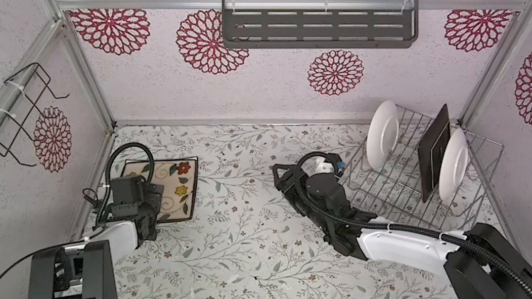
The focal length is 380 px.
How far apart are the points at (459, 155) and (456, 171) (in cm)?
4.1
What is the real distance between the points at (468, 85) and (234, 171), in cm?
77.8
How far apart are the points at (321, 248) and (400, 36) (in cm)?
57.4
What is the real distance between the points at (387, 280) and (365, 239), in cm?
33.8
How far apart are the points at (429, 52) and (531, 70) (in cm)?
25.8
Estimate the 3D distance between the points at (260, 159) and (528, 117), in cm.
73.8
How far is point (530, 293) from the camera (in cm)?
42.2
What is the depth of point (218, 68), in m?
1.12
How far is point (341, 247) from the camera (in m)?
0.68
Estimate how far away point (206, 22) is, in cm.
100.7
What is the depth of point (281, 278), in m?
0.91
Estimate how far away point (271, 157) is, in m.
1.15
